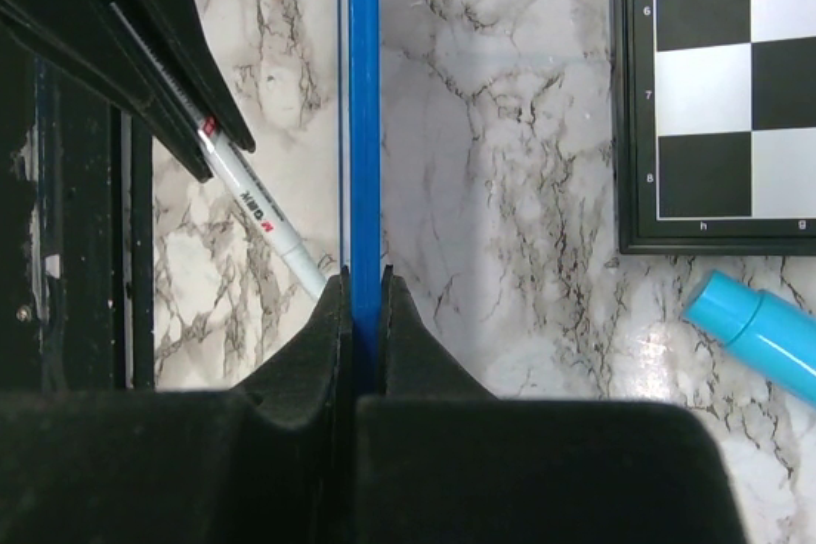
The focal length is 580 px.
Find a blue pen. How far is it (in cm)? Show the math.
Pixel: (772, 336)
Edge pixels: (770, 378), (809, 314)
Size in pixels = √((809 − 770)² + (378 − 314)²) = 75 px
Actual size ≈ 2.9 cm
Depth = focal length × actual size ÷ size in pixels = 580 × 2.9 ÷ 75 = 22.4 cm
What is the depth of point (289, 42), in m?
0.33
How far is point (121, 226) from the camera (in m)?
0.39
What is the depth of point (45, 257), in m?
0.40
